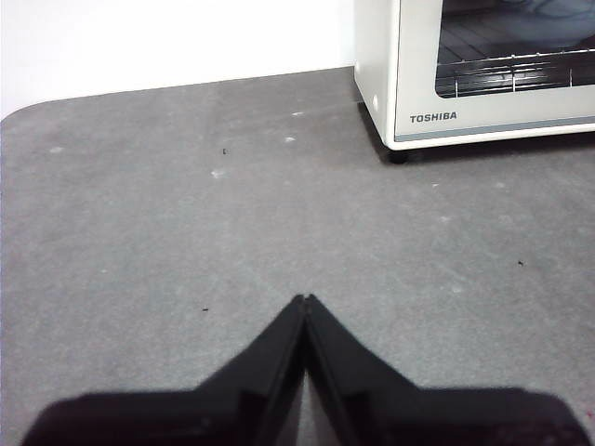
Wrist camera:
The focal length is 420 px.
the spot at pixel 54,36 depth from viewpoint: 62.9 cm
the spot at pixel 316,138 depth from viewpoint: 48.6 cm
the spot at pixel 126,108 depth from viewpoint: 62.6 cm
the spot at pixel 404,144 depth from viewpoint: 39.1 cm
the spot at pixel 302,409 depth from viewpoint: 21.9 cm
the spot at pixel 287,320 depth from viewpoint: 11.0 cm
